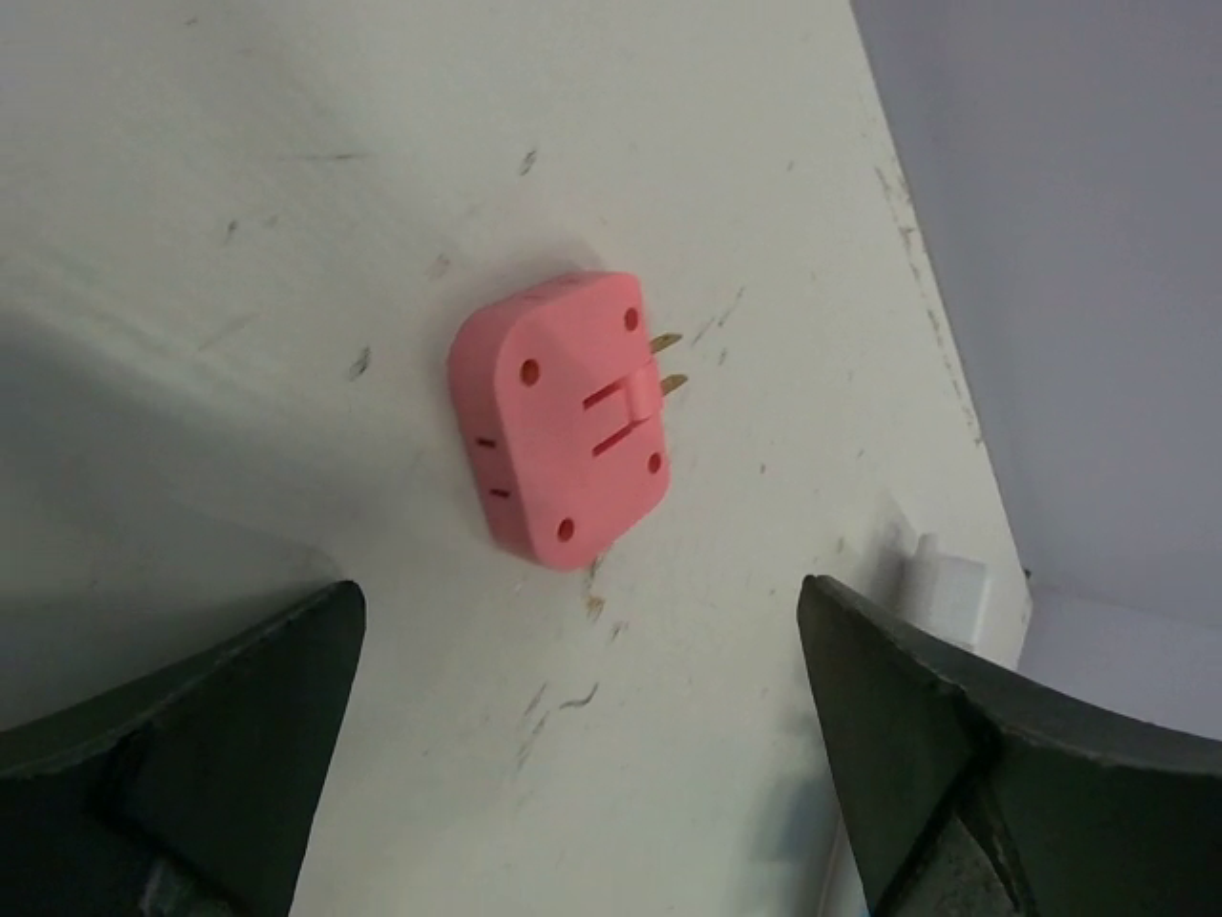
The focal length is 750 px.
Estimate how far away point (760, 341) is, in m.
0.27
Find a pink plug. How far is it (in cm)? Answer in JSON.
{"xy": [558, 390], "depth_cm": 16.7}
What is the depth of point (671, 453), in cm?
23.4
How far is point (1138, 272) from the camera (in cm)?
39.1
